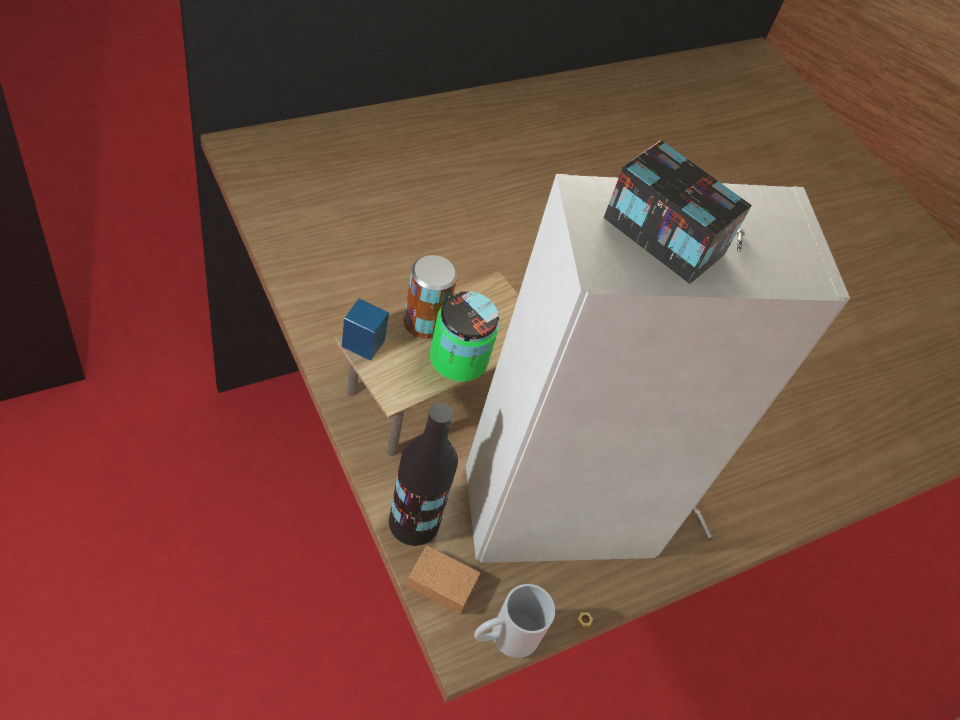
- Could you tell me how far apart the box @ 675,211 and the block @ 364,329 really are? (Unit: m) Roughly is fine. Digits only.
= 0.6
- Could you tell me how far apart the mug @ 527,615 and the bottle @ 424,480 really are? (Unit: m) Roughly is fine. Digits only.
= 0.3
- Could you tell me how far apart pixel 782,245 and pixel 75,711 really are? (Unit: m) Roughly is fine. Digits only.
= 1.8
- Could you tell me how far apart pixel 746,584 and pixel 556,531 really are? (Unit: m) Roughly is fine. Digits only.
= 1.3
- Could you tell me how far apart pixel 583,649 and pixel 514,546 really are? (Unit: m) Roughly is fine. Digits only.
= 1.0
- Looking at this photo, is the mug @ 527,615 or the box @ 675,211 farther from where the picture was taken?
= mug
